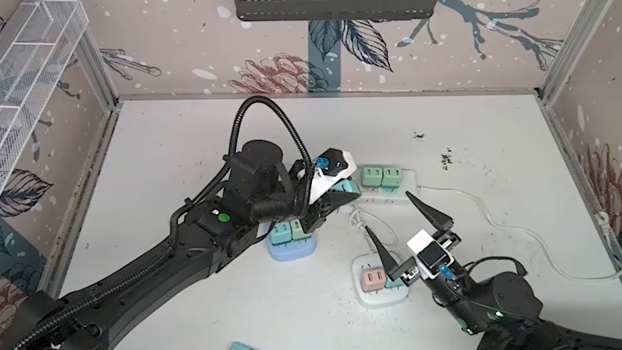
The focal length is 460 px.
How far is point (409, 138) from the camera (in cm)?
114.0
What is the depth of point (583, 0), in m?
1.056
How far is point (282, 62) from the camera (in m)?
1.208
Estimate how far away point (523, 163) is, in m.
1.082
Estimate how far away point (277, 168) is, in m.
0.623
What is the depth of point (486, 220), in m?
0.976
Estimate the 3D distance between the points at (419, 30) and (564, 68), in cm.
40.2
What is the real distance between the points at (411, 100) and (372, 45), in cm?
19.6
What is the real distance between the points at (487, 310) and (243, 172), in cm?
35.6
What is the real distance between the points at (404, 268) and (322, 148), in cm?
20.3
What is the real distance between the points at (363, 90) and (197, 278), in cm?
81.4
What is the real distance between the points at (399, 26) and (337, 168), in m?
0.613
